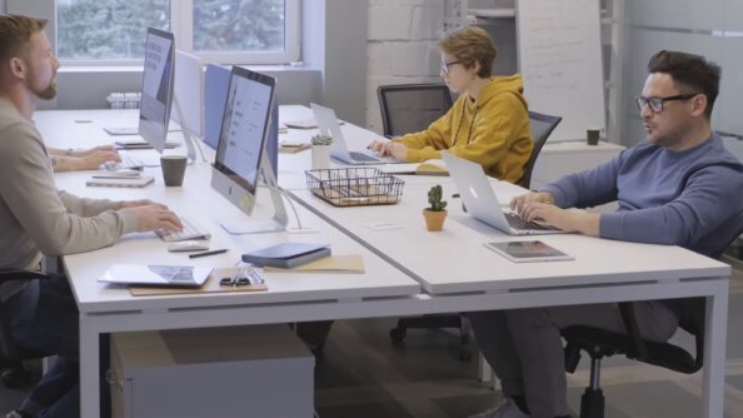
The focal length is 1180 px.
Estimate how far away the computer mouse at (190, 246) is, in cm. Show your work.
Endpoints: (167, 247), (209, 245)
Actual size ≈ 10.1 cm
Apparent size = √((209 − 167)² + (247 − 245)²) = 42 px
Depth = focal length × actual size ÷ apparent size = 1180 × 10.1 ÷ 42 = 283.8 cm
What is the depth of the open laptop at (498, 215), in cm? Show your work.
Endpoints: (444, 152), (546, 234)
Actual size ≈ 33.3 cm
Apparent size = √((546 − 444)² + (234 − 152)²) = 131 px
Depth = focal length × actual size ÷ apparent size = 1180 × 33.3 ÷ 131 = 300.0 cm
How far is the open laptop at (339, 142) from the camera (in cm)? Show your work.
Endpoints: (311, 103), (381, 163)
Actual size ≈ 32.6 cm
Apparent size = √((381 − 311)² + (163 − 103)²) = 92 px
Depth = focal length × actual size ÷ apparent size = 1180 × 32.6 ÷ 92 = 418.1 cm
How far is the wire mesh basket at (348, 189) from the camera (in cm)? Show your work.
Endpoints: (308, 188), (404, 184)
Actual size ≈ 28.2 cm
Apparent size = √((404 − 308)² + (188 − 184)²) = 96 px
Depth = focal length × actual size ÷ apparent size = 1180 × 28.2 ÷ 96 = 346.6 cm
